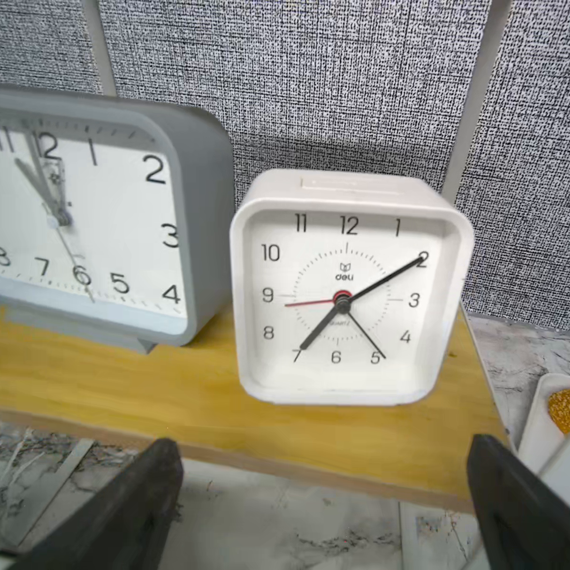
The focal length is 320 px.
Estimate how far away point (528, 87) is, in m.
0.372
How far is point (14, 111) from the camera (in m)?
0.127
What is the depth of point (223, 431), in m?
0.133
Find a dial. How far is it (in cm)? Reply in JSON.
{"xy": [61, 186], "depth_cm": 14.0}
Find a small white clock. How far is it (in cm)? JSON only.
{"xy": [353, 248], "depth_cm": 11.4}
